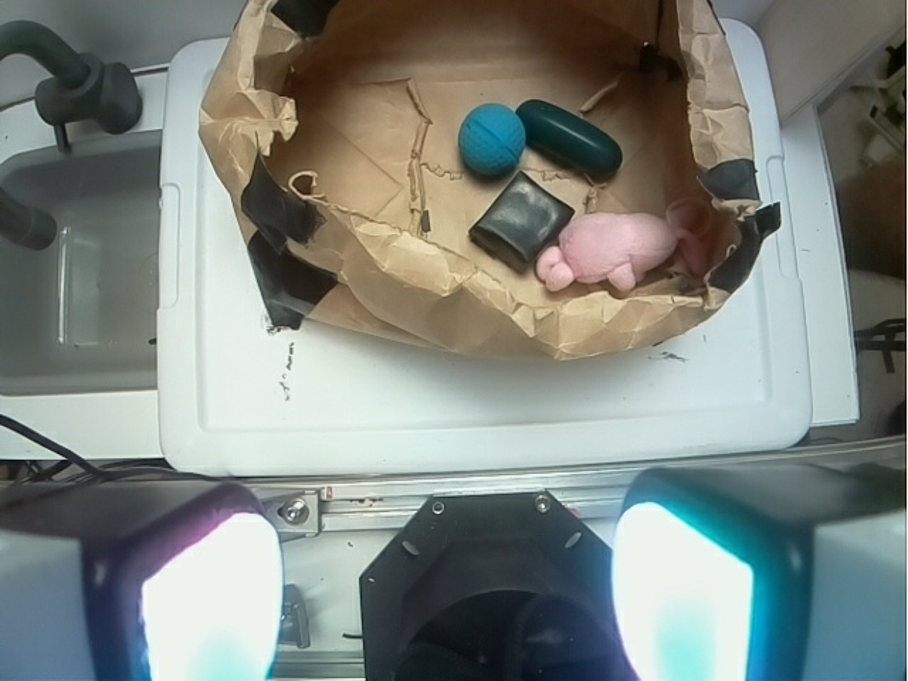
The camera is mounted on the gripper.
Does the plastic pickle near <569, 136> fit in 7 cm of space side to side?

yes

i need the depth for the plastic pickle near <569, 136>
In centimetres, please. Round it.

28 cm

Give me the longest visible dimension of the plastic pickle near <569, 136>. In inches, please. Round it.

3 in

